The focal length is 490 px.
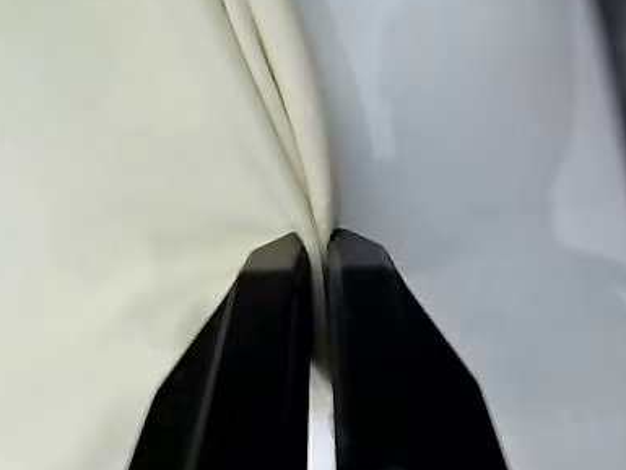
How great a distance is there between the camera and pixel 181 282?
11.0 cm

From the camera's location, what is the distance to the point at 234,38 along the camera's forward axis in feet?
0.346

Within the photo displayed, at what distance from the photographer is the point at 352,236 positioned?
0.082m

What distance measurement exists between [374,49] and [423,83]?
13 millimetres

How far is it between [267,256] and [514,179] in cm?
5.9

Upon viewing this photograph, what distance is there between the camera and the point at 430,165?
106mm

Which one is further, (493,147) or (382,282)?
(493,147)

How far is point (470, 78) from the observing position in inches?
4.16

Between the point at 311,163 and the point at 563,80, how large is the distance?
59 mm

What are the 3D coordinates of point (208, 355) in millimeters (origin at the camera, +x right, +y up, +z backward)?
(-14, -16, -67)

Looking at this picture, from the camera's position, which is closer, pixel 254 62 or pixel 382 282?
pixel 382 282

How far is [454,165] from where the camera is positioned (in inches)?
4.16

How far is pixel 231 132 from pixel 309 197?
0.022m

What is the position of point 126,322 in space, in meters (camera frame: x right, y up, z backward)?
(-0.042, -0.020, -0.116)

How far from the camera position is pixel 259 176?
0.336 feet

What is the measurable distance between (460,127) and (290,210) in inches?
1.65

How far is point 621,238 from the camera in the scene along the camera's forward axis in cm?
10.3

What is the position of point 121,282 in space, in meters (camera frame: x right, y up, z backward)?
(-0.043, -0.011, -0.116)

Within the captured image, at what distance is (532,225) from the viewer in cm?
10.6
